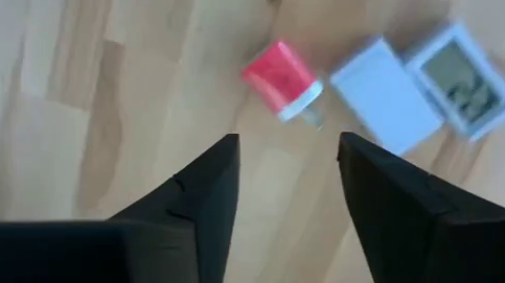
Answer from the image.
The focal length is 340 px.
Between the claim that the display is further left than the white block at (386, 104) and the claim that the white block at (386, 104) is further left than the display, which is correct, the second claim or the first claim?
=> The second claim.
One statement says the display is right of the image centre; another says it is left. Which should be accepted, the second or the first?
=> The first.
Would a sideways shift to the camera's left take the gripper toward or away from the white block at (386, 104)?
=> Away from.
